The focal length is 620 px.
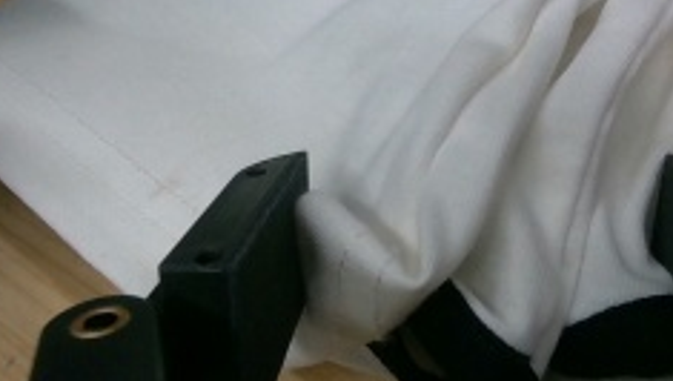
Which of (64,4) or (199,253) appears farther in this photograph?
(64,4)

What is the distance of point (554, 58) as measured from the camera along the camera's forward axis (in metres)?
0.100

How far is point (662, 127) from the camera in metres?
0.093

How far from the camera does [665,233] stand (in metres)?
0.084

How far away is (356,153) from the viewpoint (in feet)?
0.373

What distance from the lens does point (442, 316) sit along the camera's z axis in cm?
8.5

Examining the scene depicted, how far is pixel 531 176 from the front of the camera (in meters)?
0.093

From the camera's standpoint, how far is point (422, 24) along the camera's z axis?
0.435 ft

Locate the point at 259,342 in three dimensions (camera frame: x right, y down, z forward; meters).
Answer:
(-0.009, 0.018, 0.076)

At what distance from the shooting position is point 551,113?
0.313ft

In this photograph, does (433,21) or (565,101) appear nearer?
(565,101)

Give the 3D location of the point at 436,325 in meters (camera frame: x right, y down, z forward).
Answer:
(0.014, 0.018, 0.085)

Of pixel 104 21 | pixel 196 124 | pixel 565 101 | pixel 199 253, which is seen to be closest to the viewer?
pixel 199 253

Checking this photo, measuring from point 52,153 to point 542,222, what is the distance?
11.1cm

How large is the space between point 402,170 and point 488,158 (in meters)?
0.014

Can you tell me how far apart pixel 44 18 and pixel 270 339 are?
14.3 cm

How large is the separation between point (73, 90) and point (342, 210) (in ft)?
0.327

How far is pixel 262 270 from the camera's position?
7.7 cm

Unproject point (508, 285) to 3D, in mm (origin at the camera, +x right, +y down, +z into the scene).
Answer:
(24, 13, 85)

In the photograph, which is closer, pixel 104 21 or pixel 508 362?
pixel 508 362

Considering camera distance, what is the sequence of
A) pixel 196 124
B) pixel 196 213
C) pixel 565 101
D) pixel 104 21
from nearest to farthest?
pixel 565 101
pixel 196 213
pixel 196 124
pixel 104 21

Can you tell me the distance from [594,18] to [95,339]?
0.318ft

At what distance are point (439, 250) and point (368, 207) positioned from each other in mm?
17
